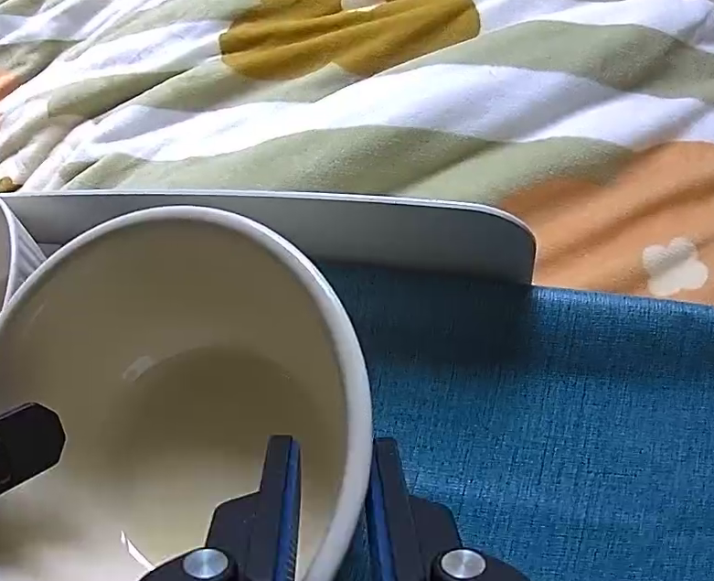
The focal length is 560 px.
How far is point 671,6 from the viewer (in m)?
0.424

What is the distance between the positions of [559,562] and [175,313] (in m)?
0.127

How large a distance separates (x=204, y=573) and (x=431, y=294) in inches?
4.79

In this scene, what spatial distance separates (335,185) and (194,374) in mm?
285

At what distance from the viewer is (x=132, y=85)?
1.785ft

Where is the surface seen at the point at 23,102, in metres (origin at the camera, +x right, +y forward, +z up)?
(-0.418, 0.594, 0.244)

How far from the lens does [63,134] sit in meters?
0.554

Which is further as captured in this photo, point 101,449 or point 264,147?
point 264,147

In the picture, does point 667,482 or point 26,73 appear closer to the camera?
point 667,482

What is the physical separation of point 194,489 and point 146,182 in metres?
0.381

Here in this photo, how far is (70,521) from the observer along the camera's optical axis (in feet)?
0.436

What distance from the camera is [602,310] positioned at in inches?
6.36

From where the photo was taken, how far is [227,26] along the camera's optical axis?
54.4 centimetres

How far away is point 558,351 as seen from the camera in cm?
16.1

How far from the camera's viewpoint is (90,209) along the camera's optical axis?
200mm

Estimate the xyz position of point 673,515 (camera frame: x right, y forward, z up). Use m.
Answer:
(0.092, 0.134, -0.063)

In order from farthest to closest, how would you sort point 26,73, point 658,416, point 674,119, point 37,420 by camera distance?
point 26,73, point 674,119, point 658,416, point 37,420

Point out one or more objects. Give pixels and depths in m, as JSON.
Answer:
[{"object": "blue cloth", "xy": [692, 468], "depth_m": 0.138}]
